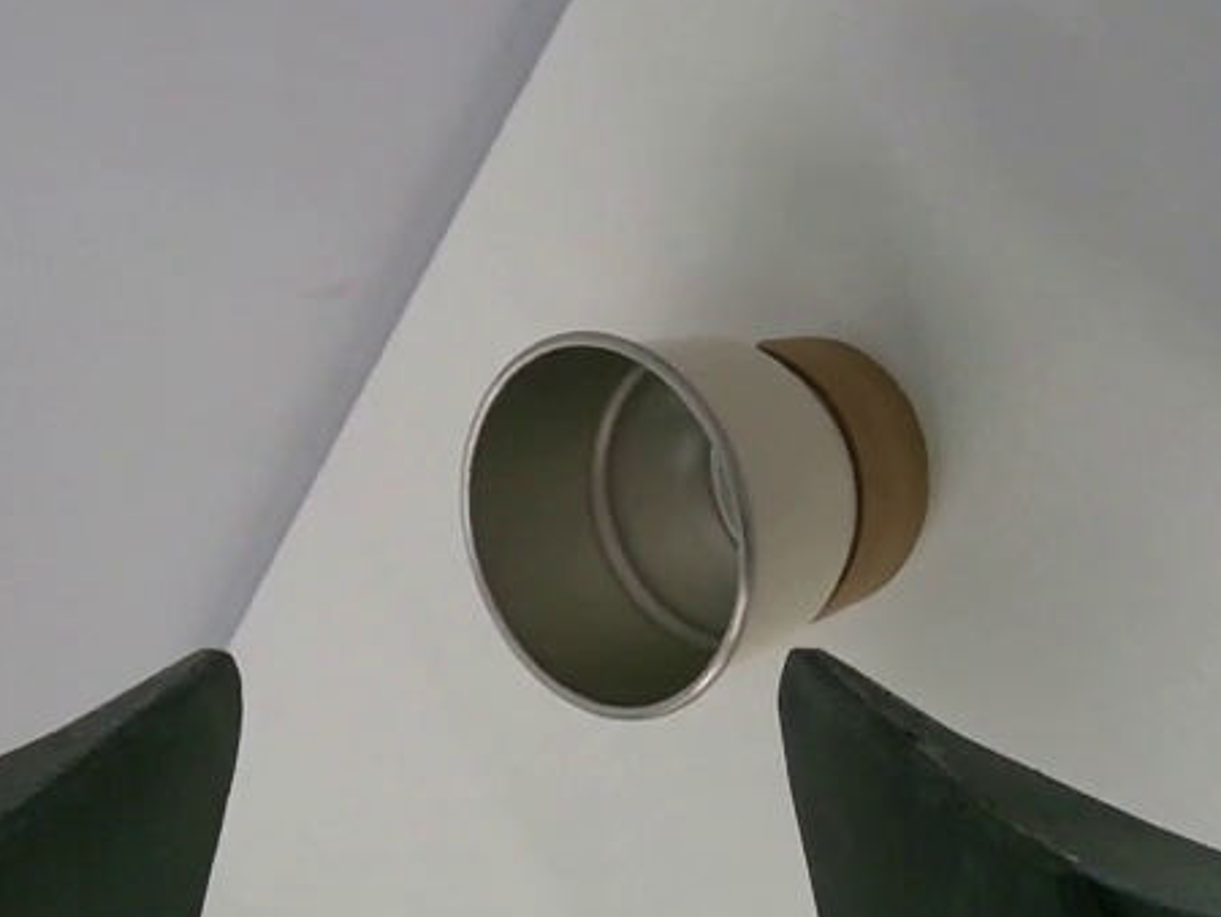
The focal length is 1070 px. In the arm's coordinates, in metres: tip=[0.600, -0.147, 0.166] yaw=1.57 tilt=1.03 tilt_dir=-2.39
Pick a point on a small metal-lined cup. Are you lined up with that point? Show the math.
Small metal-lined cup: at (668, 519)
Where the gripper would land if lowered straight down: (780, 591)
Gap right in the picture ~ -0.060 m
Gap up in the picture ~ 0.000 m
Picture right, in the arm's axes = (cos(yaw), sin(yaw)) = (cos(1.57), sin(1.57)) = (0.001, 1.000)
Picture up, in the arm's axes = (-sin(yaw), cos(yaw)) = (-1.000, 0.001)
Move = gap right * picture right + gap up * picture up = -0.060 * (0.001, 1.000) + 0.000 * (-1.000, 0.001) = (0.000, -0.060) m
Goal = tip + move = (0.600, -0.147) + (0.000, -0.060) = (0.600, -0.207) m
Distance to move = sqrt(0.000**2 + (-0.060)**2) = 0.060 m
Lined up (within 0.02 m)? 0.060 >= 0.02, so no
